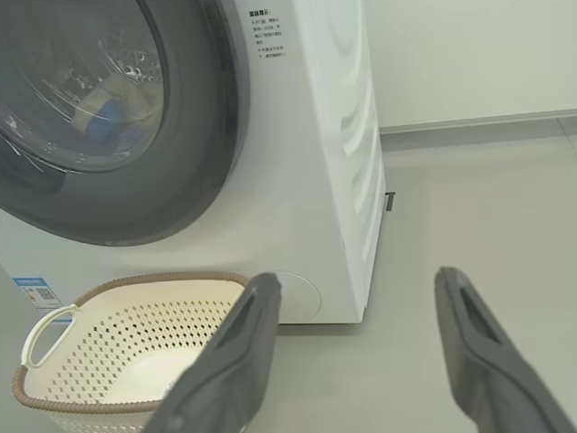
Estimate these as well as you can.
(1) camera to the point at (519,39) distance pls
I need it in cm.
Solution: 105.1
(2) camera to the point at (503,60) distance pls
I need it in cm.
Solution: 108.3
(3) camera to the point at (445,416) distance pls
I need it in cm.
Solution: 56.1
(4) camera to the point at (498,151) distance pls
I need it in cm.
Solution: 118.1
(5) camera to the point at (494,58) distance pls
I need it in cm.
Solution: 108.9
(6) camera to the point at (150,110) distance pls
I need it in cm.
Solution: 72.1
